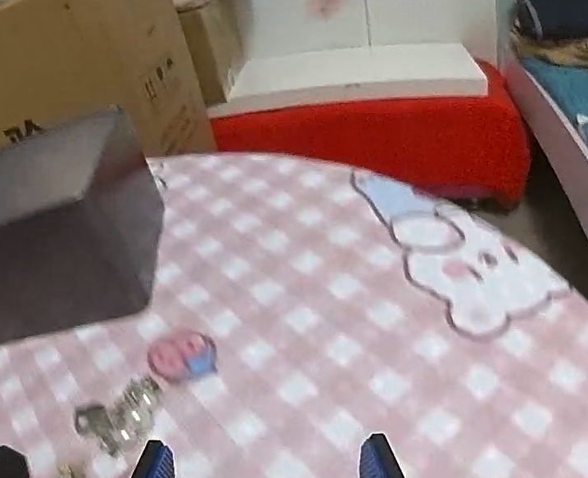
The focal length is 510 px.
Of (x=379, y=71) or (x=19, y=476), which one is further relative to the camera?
(x=379, y=71)

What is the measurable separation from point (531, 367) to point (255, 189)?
180 mm

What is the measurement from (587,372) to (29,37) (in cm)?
86.5

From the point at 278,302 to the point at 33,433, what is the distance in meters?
0.12

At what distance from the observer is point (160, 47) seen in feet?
3.02

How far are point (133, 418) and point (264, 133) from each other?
43.32 inches

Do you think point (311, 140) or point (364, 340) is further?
point (311, 140)

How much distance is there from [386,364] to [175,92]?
2.993 ft

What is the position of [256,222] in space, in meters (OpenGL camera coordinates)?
(-0.019, 0.009, -0.266)

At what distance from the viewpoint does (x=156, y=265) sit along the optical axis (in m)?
0.25

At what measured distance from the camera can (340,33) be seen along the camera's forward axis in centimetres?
141.5

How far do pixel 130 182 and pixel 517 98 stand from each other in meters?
1.27

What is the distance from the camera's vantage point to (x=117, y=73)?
0.78 meters

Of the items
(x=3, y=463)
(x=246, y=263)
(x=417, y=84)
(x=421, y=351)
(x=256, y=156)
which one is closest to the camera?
(x=3, y=463)

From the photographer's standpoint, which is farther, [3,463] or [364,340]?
[364,340]

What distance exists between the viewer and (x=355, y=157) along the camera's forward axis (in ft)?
4.13

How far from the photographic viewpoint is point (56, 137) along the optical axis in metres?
0.26

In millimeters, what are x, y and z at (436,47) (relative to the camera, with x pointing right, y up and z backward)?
(405, 560, -1347)

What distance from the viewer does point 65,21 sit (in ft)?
2.29

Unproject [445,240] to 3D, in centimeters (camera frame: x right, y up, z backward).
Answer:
(7.1, 0.1, -23.2)

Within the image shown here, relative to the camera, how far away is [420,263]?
0.22 m

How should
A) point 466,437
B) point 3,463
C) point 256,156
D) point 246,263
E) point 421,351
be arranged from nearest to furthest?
point 3,463
point 466,437
point 421,351
point 246,263
point 256,156

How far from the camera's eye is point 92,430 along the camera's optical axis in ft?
0.59
